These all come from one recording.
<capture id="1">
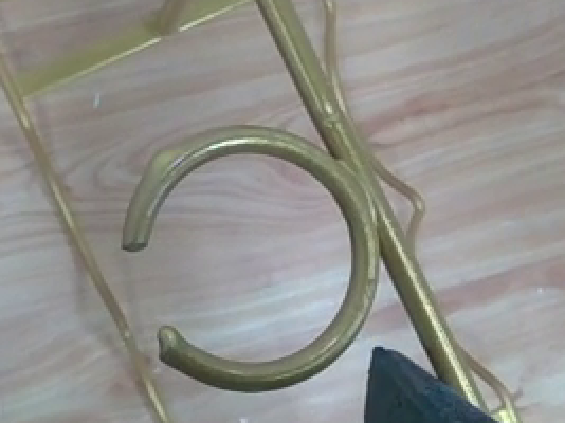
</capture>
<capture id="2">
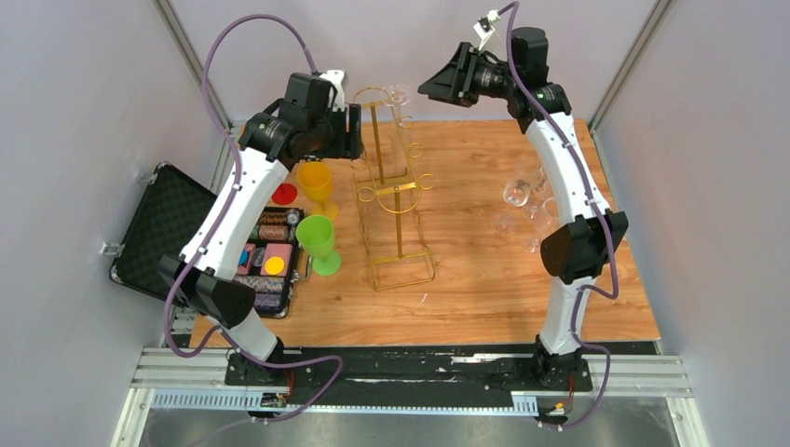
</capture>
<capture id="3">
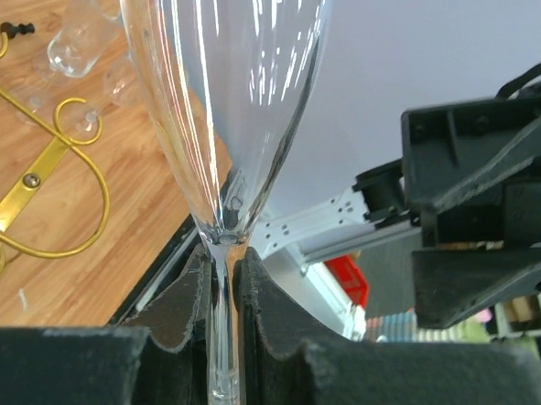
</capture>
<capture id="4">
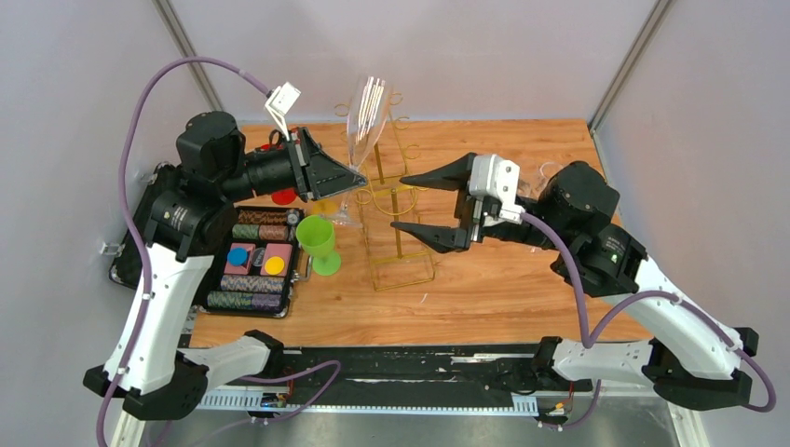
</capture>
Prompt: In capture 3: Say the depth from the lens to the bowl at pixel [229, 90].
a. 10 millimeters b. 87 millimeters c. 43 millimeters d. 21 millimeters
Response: b.

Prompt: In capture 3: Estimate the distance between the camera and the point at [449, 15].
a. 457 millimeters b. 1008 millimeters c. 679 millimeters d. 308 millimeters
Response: c.

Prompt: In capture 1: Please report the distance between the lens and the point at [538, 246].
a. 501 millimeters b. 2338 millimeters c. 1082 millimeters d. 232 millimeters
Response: a.

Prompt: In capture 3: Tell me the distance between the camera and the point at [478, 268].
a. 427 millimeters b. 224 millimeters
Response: b.

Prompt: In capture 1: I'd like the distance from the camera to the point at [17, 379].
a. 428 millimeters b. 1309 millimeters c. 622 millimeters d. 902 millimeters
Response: a.

